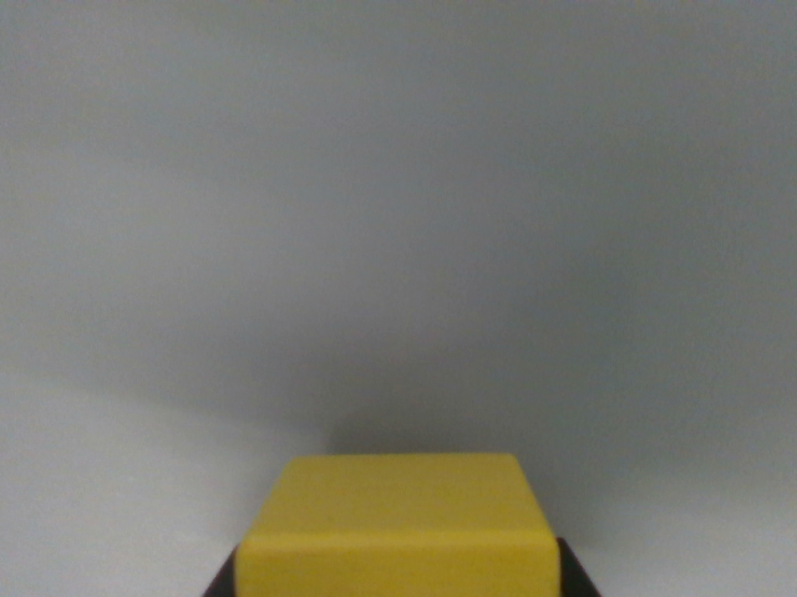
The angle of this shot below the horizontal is 87 degrees.
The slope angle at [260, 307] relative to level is 0 degrees.
